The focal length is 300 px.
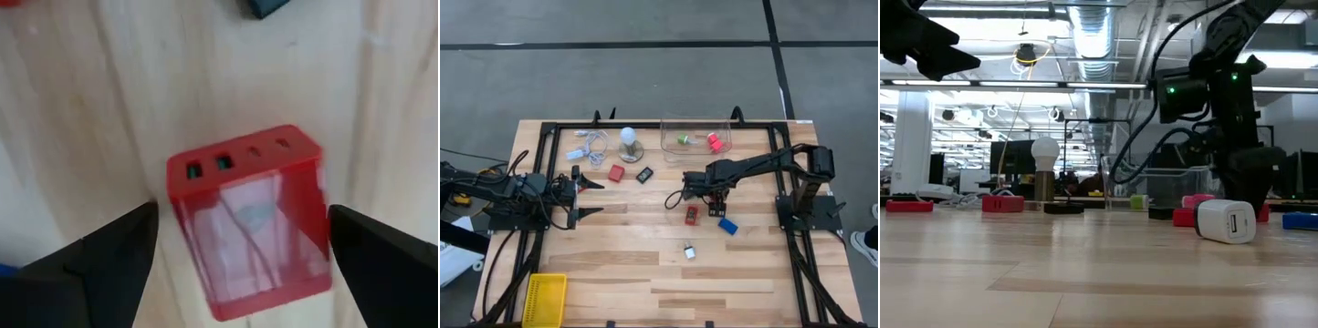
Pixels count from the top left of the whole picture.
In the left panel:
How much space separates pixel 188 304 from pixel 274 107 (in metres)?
0.09

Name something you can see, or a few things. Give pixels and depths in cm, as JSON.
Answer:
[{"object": "red block", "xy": [248, 223], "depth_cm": 8.5}]

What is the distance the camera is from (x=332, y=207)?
0.11 m

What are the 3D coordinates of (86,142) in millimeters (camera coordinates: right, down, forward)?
(-42, -7, 93)

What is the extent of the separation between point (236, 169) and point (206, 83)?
0.03 m

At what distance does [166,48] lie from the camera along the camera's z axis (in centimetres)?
8.5

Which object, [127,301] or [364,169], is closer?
[127,301]

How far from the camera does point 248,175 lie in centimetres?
8.0

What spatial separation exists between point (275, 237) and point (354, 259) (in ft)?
0.08

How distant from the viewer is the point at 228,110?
96mm

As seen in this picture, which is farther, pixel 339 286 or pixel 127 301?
pixel 339 286

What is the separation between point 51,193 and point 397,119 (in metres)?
0.12

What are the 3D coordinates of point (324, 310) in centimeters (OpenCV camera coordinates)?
(5.4, 7.4, 14.9)

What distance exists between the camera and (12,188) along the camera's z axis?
0.10 m

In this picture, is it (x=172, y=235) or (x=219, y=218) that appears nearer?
(x=219, y=218)

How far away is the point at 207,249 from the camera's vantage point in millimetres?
86

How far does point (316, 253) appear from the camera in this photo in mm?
92

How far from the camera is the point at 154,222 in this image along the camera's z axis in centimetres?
10.2
